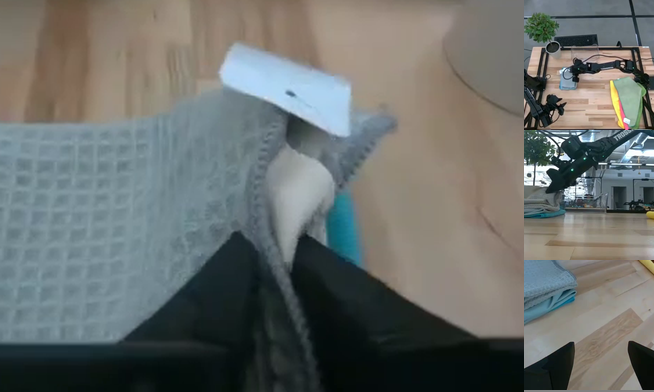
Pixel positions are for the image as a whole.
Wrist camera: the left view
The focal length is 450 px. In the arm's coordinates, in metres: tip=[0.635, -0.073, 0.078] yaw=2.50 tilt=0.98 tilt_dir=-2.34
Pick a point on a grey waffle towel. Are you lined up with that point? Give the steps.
Grey waffle towel: pixel (16, 223)
Where the gripper would land if lowered vertically: (212, 337)
Gap right in the image ≈ -0.079 m
Gap up in the image ≈ 0.032 m
Image right, in the arm's axes = (cos(yaw), sin(yaw)) = (cos(2.50), sin(2.50)) = (-0.801, 0.598)
Image up, in the arm's axes = (-sin(yaw), cos(yaw)) = (-0.598, -0.801)
Move = gap right · image right + gap up · image up = -0.079 · (-0.801, 0.598) + 0.032 · (-0.598, -0.801) = (0.044, -0.073) m
Target = tip + move = (0.635, -0.073) + (0.044, -0.073) = (0.679, -0.146) m
Distance to move = √(0.044² + (-0.073)²) = 0.085 m
Lined up (within 0.02 m)? 0.085 ≥ 0.02, so no
